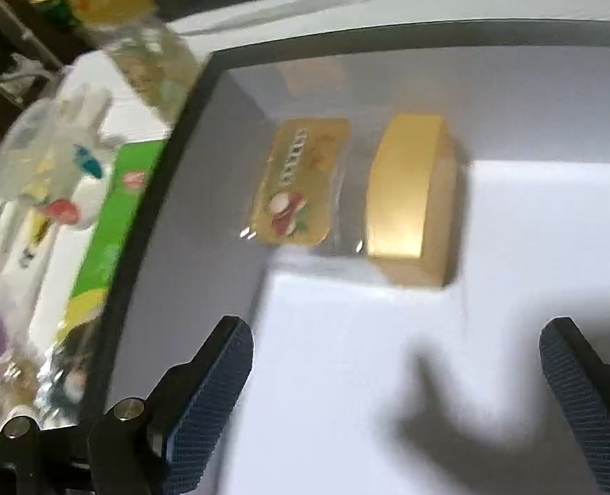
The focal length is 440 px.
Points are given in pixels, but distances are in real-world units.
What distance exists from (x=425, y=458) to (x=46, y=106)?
0.43m

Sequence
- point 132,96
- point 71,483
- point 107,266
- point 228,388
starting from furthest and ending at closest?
point 132,96
point 107,266
point 228,388
point 71,483

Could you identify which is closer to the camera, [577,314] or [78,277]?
[577,314]

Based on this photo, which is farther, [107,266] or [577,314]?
[107,266]

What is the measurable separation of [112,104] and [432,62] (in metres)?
0.44

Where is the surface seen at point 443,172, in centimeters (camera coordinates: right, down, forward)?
(7.4, -4.0, 22.8)

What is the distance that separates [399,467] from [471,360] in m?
0.07

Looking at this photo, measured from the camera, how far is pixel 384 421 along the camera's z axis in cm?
23.3

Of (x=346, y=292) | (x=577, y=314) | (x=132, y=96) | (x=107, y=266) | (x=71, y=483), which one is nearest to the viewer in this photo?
(x=71, y=483)

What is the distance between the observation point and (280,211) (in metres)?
0.24

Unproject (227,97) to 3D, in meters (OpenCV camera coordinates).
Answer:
(-0.050, -0.089, 0.255)

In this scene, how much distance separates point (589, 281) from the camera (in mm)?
205

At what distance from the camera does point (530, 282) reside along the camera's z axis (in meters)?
0.22

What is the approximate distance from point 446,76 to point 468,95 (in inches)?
0.69

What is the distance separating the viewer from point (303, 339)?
27.3 centimetres

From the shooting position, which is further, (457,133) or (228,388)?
(457,133)

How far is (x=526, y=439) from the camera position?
0.19m

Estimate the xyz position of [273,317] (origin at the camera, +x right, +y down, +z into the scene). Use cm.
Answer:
(-2.2, 4.6, 28.8)

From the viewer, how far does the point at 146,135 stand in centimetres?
42.5

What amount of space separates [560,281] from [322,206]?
137 mm

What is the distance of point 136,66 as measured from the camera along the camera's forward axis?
13.16 inches

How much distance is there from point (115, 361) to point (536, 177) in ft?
0.85

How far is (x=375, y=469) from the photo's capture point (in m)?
0.23
